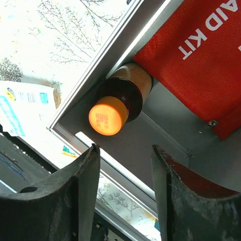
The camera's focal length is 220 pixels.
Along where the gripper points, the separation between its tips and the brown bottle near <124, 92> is 6 centimeters.
